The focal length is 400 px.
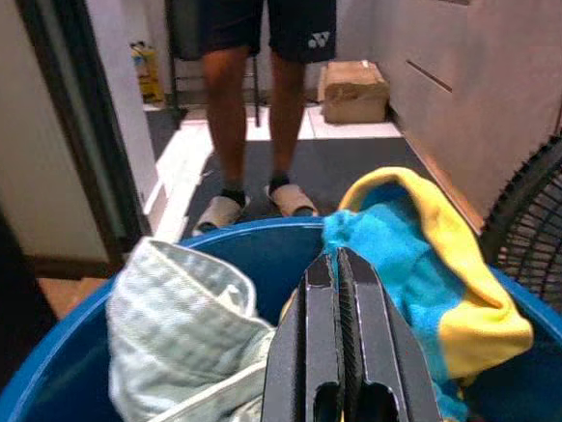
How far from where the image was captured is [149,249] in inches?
9.21

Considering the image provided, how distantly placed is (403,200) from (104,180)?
0.927m

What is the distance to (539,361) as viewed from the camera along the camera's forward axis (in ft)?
0.794

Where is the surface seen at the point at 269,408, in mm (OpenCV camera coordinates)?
(-2, 34, 68)

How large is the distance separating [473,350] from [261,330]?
130 mm

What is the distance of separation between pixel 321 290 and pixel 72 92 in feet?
3.250

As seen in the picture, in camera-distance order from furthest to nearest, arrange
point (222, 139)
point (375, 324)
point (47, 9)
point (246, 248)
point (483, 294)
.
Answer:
1. point (222, 139)
2. point (47, 9)
3. point (246, 248)
4. point (483, 294)
5. point (375, 324)

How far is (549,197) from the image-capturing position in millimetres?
325

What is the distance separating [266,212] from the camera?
4.387 ft

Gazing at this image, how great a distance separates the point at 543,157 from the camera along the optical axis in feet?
1.103

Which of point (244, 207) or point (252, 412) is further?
point (244, 207)

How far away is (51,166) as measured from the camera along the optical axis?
3.063 ft

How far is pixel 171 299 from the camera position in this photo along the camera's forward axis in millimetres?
216

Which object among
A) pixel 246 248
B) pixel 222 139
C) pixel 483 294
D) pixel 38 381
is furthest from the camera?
pixel 222 139

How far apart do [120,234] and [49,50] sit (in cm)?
51.5

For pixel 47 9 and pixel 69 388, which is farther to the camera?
pixel 47 9

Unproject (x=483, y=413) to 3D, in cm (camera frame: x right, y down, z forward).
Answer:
(14.5, 14.6, 28.1)

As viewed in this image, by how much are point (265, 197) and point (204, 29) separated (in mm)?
618

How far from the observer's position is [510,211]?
1.127ft

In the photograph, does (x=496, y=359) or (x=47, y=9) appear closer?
(x=496, y=359)

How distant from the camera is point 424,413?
0.066 metres

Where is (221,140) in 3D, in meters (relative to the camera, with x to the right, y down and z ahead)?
(-0.170, -0.202, 1.138)

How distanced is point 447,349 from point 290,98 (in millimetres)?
1039
